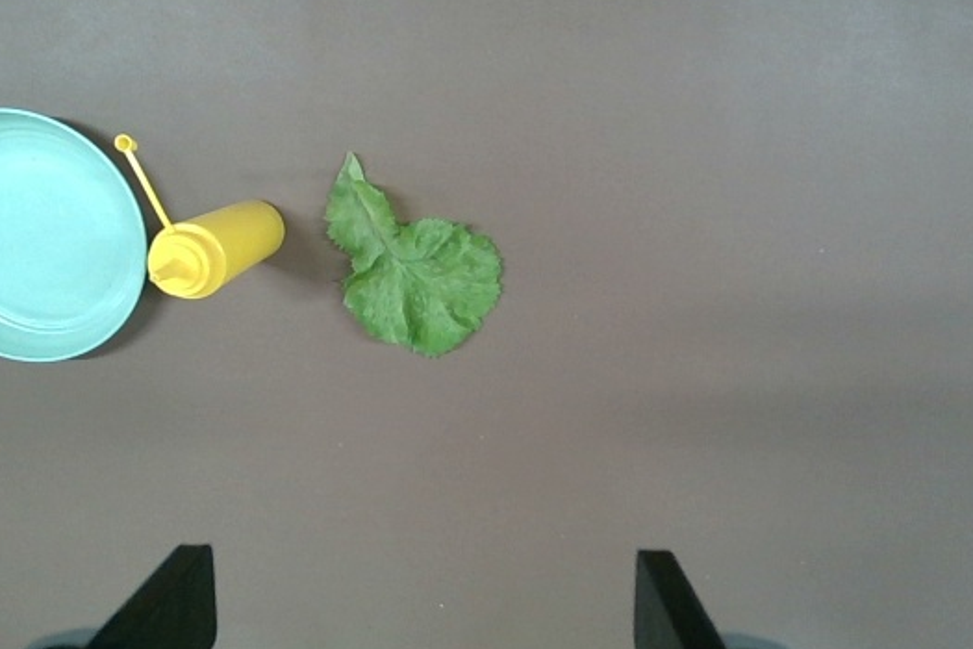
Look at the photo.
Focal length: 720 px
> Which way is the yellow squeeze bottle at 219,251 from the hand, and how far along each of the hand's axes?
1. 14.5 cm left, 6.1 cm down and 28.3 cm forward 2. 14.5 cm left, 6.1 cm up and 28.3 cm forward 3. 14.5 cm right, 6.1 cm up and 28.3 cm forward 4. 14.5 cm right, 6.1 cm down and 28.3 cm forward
2
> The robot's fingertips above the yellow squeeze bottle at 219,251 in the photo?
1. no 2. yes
1
